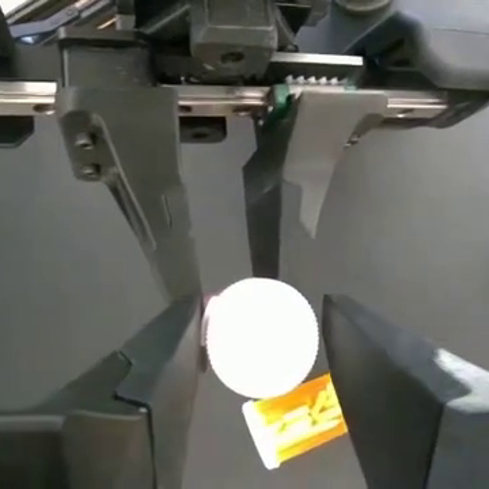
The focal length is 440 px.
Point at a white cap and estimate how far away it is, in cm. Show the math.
Pixel: (261, 318)
Edges: (262, 279), (262, 397)
Size in pixels = 397 - 279 = 118 px
Real size ≈ 2.4 cm
Depth = focal length · real size / size in pixels = 440 · 2.4 / 118 = 8.9 cm
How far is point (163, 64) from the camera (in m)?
0.13
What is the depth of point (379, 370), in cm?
7.5
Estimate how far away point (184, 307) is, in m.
0.10
